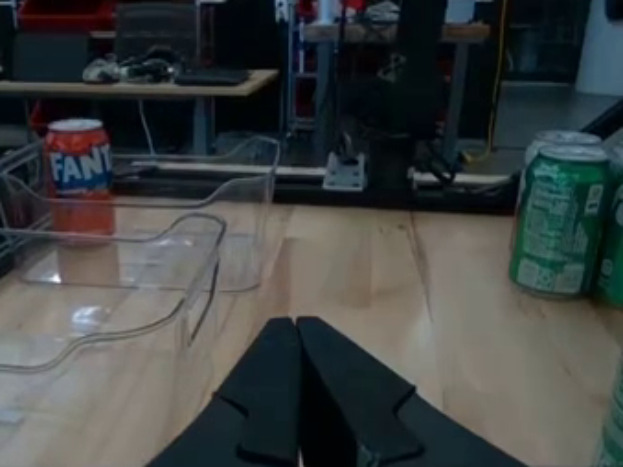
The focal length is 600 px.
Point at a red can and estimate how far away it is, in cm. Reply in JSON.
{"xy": [76, 136], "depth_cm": 60.2}
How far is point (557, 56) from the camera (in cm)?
467.6
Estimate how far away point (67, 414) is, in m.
0.38
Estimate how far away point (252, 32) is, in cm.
368.8
